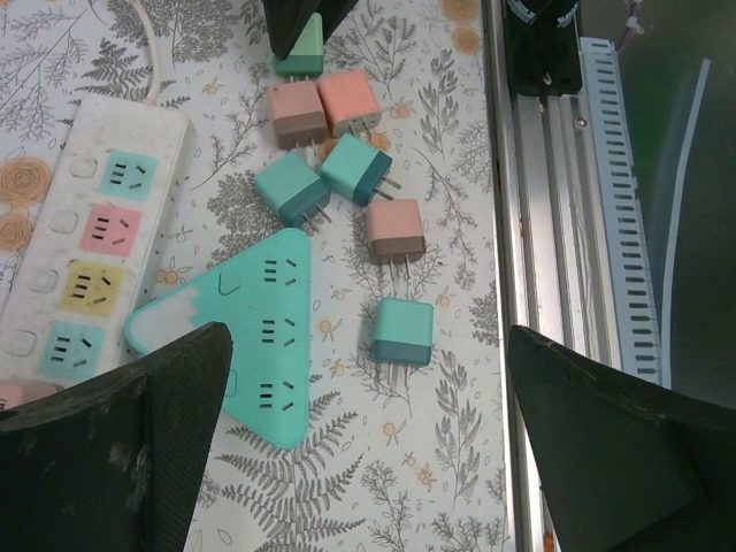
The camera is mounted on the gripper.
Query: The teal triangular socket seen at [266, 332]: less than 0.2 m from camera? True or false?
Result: False
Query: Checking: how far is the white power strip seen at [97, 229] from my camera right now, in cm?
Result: Approximately 30.7 cm
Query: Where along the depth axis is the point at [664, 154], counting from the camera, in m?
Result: Approximately 0.424 m
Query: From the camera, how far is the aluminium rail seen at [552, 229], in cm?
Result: Approximately 39.0 cm
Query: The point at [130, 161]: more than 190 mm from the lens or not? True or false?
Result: True
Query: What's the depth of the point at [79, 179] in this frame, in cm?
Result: Approximately 31.4 cm
